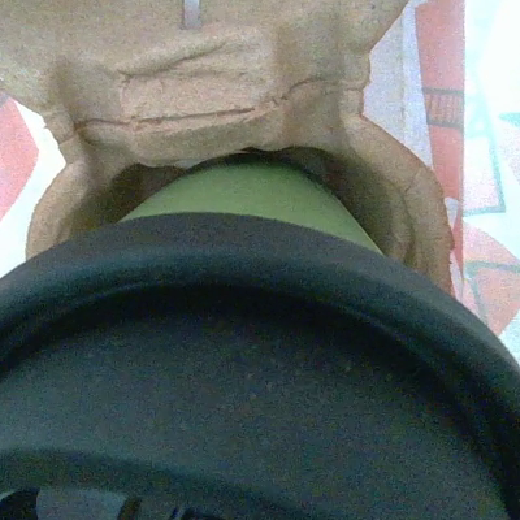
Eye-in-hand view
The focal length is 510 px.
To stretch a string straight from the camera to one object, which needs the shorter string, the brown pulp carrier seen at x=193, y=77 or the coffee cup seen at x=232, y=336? the coffee cup
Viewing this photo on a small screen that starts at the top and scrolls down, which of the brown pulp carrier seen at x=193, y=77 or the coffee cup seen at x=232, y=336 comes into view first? the brown pulp carrier
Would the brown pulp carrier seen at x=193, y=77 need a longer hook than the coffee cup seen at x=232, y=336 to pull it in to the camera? yes
